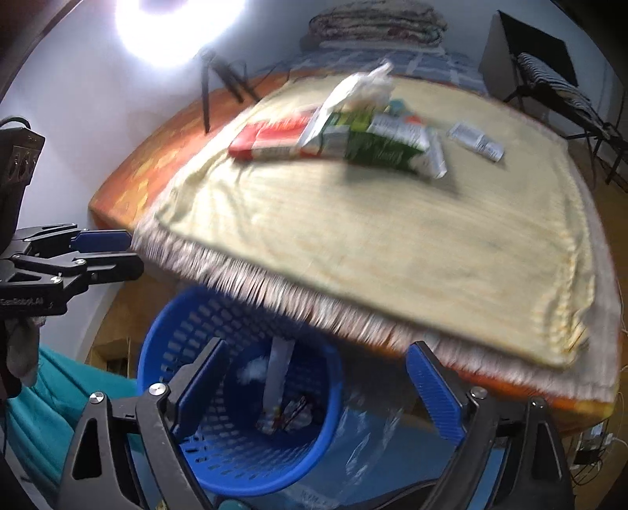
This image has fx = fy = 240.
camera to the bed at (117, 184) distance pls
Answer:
About 43.9 centimetres
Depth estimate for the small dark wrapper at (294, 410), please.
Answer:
About 38.1 centimetres
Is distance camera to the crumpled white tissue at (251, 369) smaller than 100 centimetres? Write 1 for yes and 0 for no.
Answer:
1
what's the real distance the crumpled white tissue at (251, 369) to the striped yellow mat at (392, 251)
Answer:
About 37.0 centimetres
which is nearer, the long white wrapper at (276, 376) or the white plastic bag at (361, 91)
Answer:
The white plastic bag
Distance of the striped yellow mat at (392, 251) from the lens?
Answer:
About 18.1 centimetres
